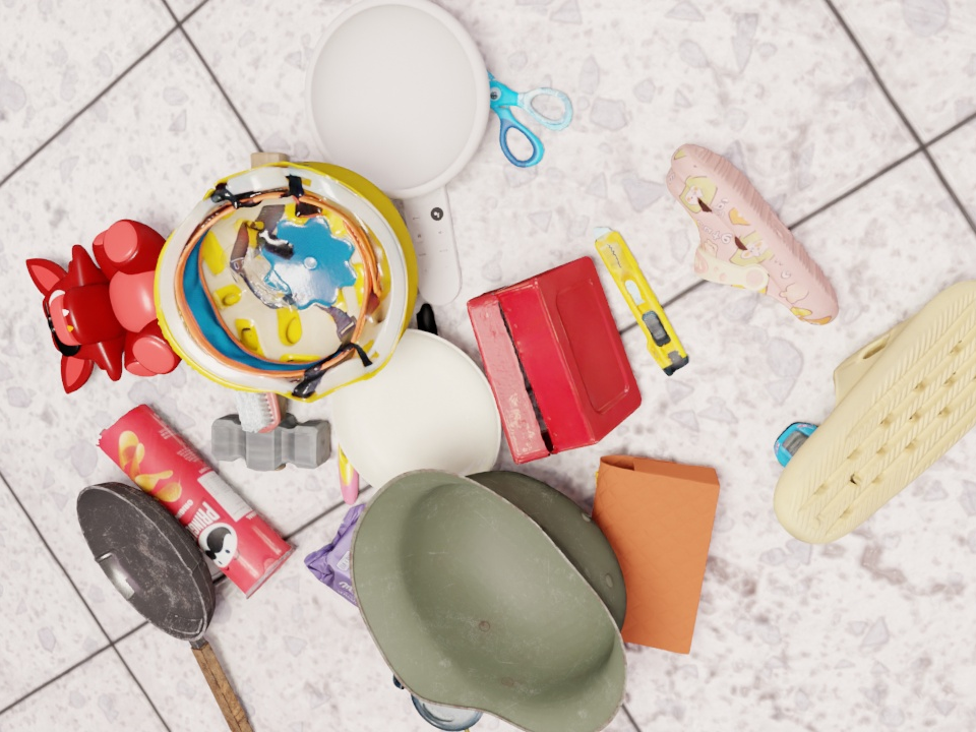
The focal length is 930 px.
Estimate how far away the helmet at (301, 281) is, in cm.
85.6
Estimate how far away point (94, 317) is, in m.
0.907
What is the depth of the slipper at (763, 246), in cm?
80.3
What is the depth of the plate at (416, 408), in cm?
91.9
